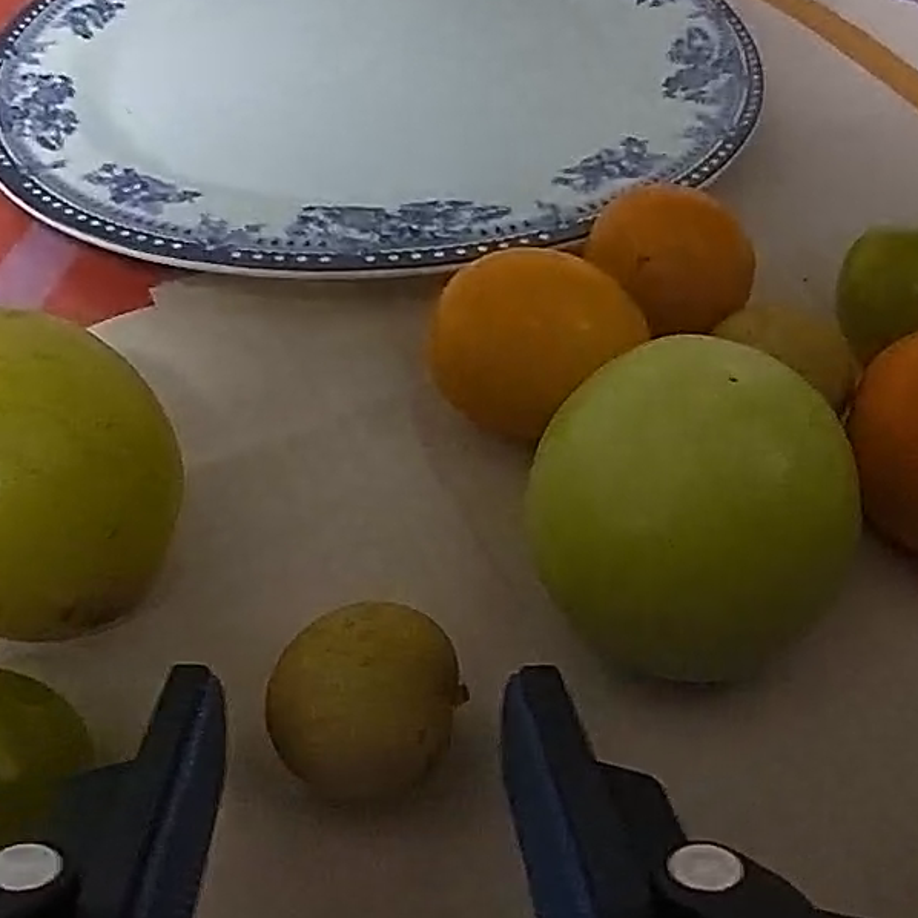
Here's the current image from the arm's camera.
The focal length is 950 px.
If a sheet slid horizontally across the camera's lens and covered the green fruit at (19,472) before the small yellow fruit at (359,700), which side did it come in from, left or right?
left

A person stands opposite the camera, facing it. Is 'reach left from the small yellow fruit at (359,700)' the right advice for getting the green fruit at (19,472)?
no

